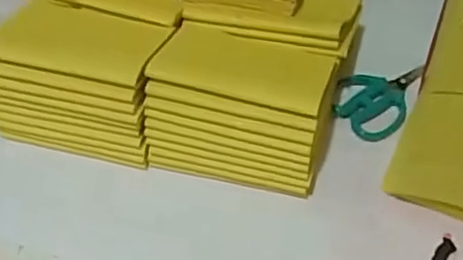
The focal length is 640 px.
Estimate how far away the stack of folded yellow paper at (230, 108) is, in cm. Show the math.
Opposite edges: (144, 88), (330, 126)
True span: about 18.3 cm
Span in pixels = sqrt((330 - 144)^2 + (126 - 88)^2) = 190 px
Distance from the camera = focal length * true span / span in pixels = 640 * 18.3 / 190 = 61.6 cm
